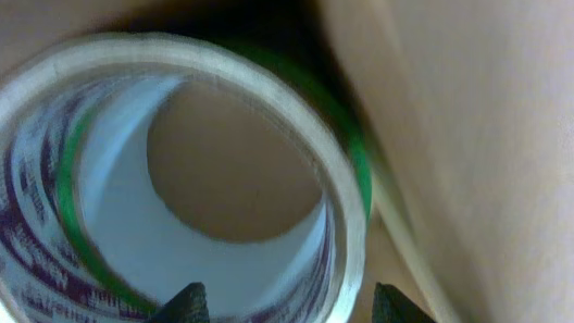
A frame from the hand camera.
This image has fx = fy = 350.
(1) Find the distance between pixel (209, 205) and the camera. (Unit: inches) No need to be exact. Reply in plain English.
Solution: Seen from the camera, pixel (209, 205) lies at a depth of 6 inches.
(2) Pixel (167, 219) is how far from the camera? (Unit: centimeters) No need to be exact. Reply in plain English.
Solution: Relative to the camera, pixel (167, 219) sits at a depth of 16 centimeters.
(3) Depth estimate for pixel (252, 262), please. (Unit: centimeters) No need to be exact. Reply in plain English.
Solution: Along the camera's viewing axis, pixel (252, 262) is 16 centimeters out.
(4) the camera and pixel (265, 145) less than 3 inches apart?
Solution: no
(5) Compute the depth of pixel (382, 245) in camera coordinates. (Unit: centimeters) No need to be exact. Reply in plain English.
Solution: The distance from the camera to pixel (382, 245) is 16 centimeters.
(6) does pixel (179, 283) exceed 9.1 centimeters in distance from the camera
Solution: yes
